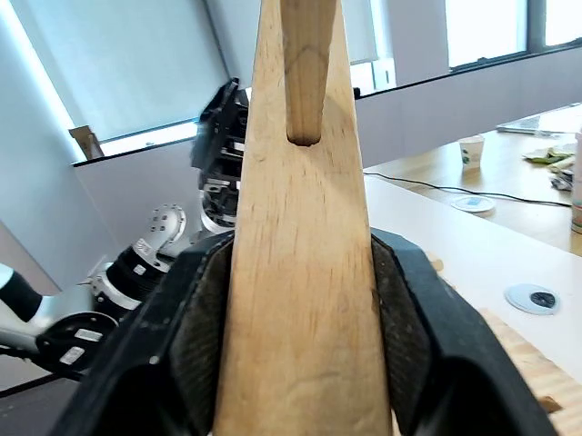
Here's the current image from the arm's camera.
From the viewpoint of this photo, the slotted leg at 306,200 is 88 millimetres away.
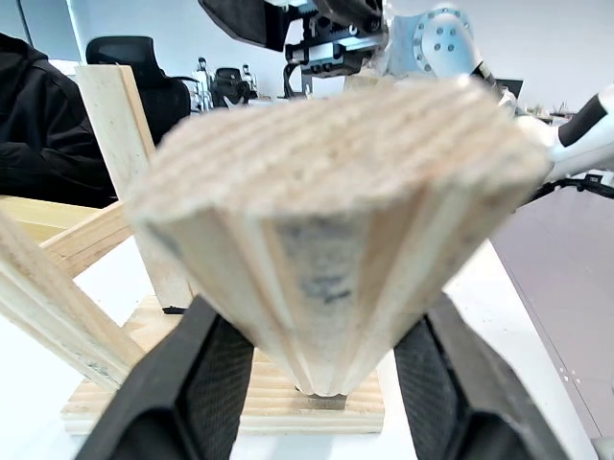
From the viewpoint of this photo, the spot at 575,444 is 221 millimetres away.
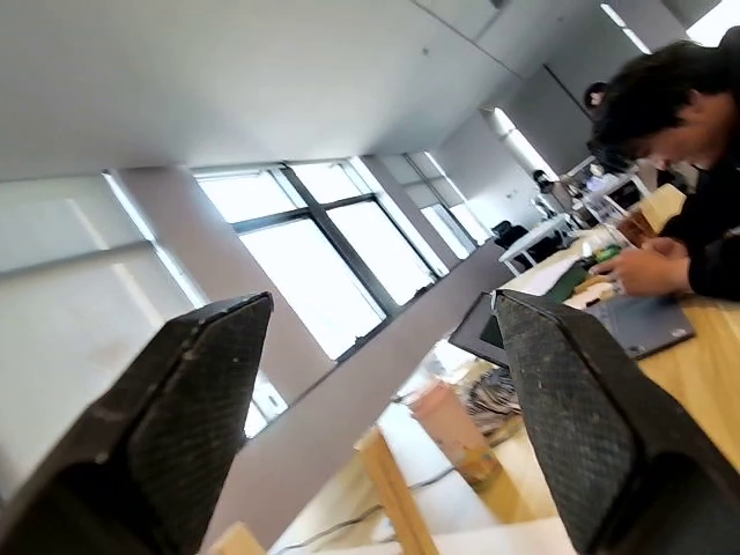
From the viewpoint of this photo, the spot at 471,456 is 560 millimetres away.
